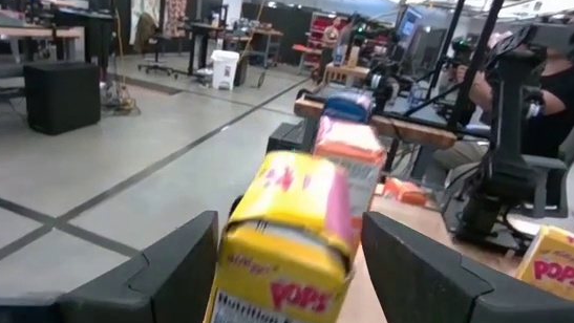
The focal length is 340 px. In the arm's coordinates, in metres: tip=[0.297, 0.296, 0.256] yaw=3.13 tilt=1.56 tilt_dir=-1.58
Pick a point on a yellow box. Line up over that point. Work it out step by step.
Yellow box: at (288, 255)
Where the gripper would land: (294, 227)
Error right in the image ≈ -0.005 m
Error up in the image ≈ -0.021 m
Image right, in the arm's axes = (cos(yaw), sin(yaw)) = (cos(3.13), sin(3.13)) = (-1.000, 0.012)
Image up, in the arm's axes = (-sin(yaw), cos(yaw)) = (-0.012, -1.000)
Move = error right × image right + error up × image up = -0.005 × (-1.000, 0.012) + (-0.021) × (-0.012, -1.000) = (0.005, 0.021) m
New position = tip + move = (0.297, 0.296) + (0.005, 0.021) = (0.302, 0.317) m
Distance to move = √(0.005² + 0.021²) = 0.022 m
Lined up to begin with (within 0.02 m)? 0.022 ≥ 0.02, so no
